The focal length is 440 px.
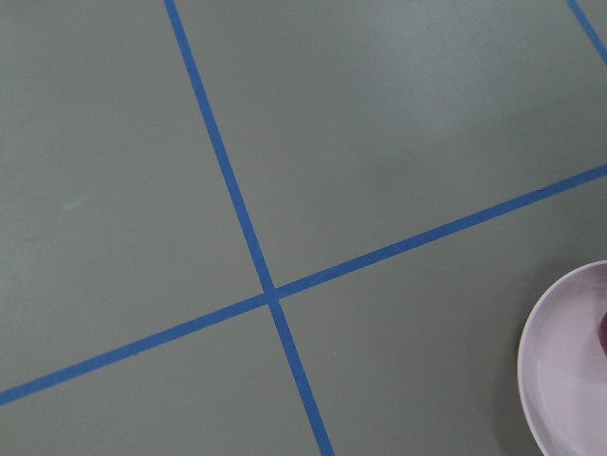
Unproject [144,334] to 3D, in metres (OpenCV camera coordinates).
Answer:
(-0.135, 0.089, 0.375)

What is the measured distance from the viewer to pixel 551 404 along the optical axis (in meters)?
0.358

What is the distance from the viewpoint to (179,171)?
1.353 ft

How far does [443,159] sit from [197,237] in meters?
0.241

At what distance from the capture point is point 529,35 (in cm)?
45.4

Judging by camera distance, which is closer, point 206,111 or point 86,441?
point 86,441

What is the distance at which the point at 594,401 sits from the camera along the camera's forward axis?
0.361 metres

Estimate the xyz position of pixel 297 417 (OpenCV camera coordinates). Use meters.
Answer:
(-0.005, 0.153, 0.360)

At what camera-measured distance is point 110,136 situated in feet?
1.380

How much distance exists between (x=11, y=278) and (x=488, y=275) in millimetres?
421

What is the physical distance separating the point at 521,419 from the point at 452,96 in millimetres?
299

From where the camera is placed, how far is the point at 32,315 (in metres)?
0.378

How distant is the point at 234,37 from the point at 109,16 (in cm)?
13.3

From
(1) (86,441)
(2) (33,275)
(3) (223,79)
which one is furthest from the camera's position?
(3) (223,79)

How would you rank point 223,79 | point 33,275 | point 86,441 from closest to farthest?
point 86,441
point 33,275
point 223,79

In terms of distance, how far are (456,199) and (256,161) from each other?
190mm

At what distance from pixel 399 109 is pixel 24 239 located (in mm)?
369

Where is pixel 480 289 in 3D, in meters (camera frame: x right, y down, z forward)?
(0.156, 0.052, 0.388)

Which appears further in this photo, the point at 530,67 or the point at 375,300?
the point at 530,67

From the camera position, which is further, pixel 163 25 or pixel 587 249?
pixel 163 25

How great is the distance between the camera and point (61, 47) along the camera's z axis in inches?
17.49

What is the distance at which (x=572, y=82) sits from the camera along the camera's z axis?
44.1 cm

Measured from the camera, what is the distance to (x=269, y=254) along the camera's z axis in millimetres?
394
